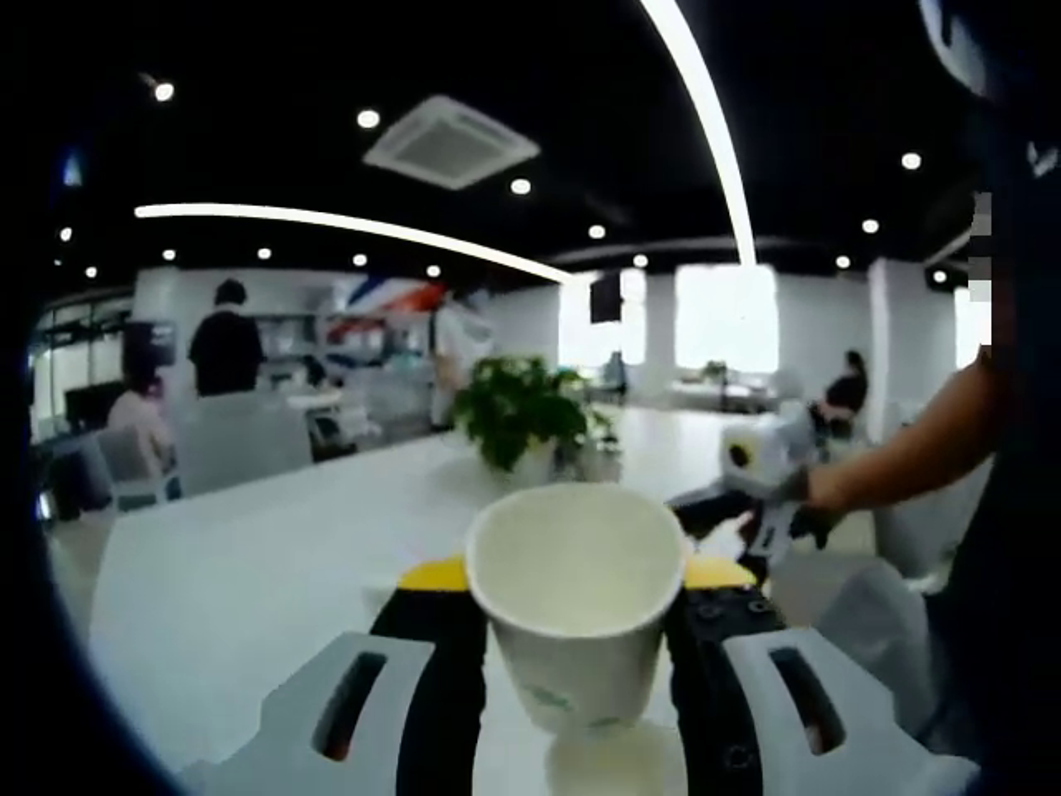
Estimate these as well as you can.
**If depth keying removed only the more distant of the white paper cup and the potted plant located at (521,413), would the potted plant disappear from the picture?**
Yes.

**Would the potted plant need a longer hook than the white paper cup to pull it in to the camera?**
Yes.

